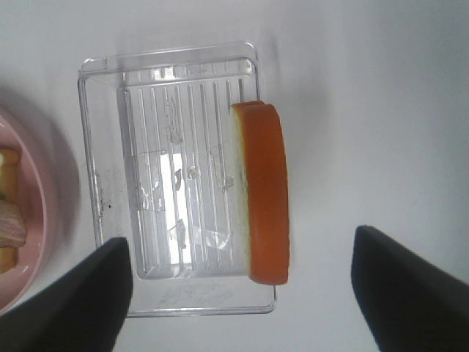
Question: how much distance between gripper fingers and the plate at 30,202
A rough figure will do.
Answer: 0.27 metres

